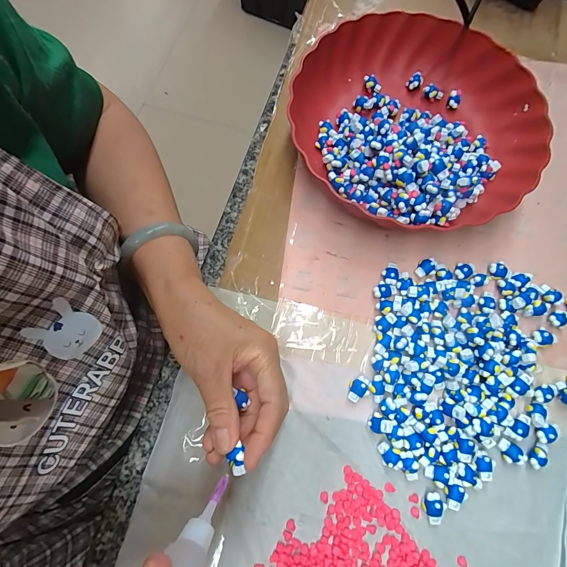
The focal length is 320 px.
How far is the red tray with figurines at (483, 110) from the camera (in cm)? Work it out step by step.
Opposite edges: (287, 120), (551, 120)
Physical size: about 26.7 cm
Size in pixels = 551 - 287 = 264 px
Distance from the camera = focal length * physical size / size in pixels = 320 * 26.7 / 264 = 32.4 cm
